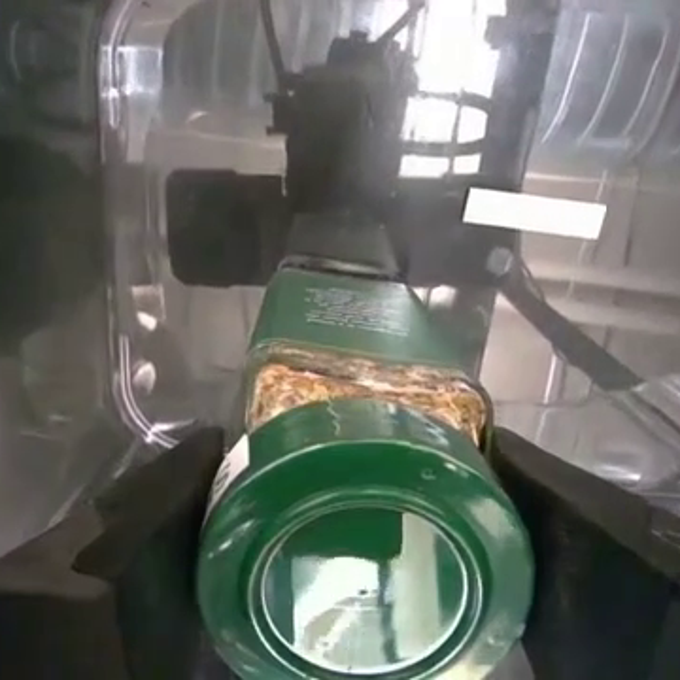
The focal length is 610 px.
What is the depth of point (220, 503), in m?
0.081
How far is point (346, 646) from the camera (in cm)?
8.5
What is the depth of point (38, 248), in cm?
18.2
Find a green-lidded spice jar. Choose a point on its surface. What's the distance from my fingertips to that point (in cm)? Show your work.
Where the fingertips would meet: at (351, 452), depth ~ 11.0 cm
Green-lidded spice jar: at (367, 565), depth ~ 8.4 cm
Ahead = object depth - fingertip depth = 8.4 - 11.0 = -2.6 cm
Right of the fingertips ~ 0.0 cm
Down from the fingertips ~ 1.1 cm
Straight-line distance = sqrt(ahead**2 + right**2 + down**2) = sqrt((-2.6)**2 + 0.0**2 + 1.1**2) = 2.8 cm
